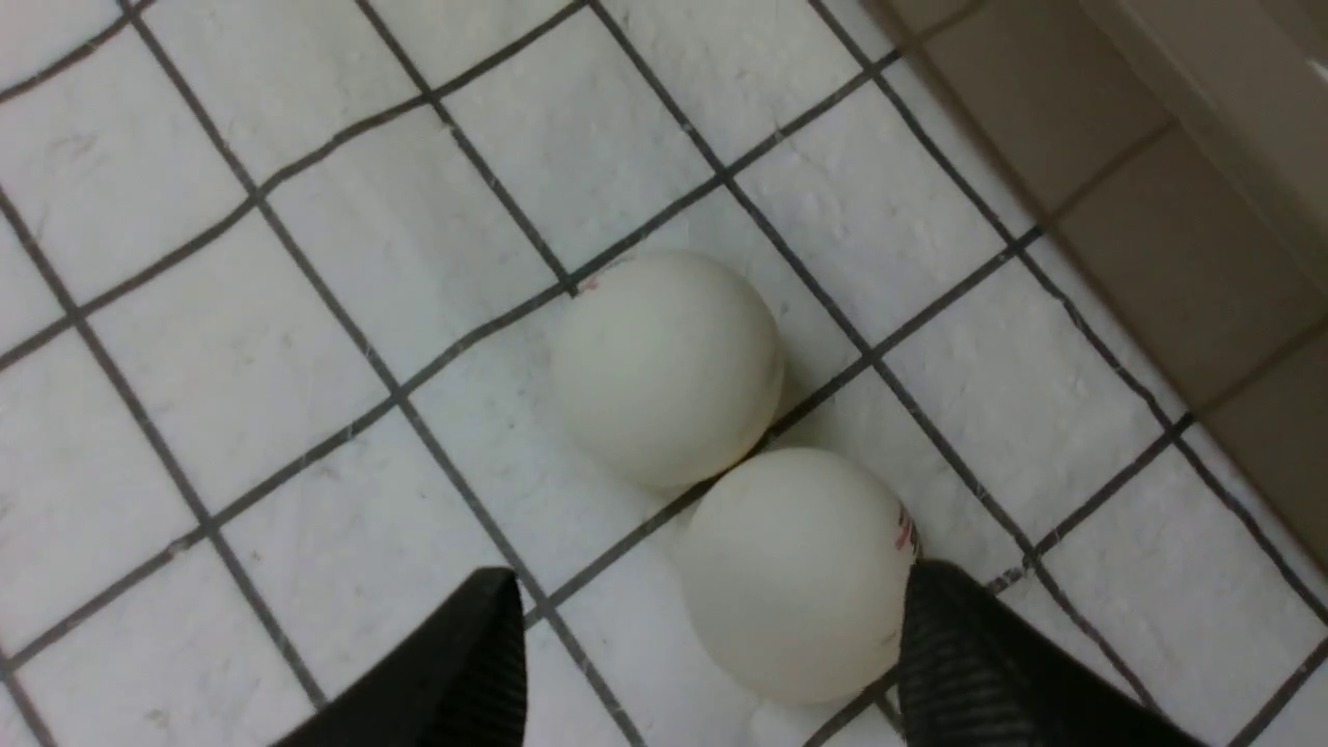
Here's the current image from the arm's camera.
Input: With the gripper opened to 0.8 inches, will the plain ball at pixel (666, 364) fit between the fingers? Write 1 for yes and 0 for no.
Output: 0
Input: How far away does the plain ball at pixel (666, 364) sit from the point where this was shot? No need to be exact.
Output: About 6 inches
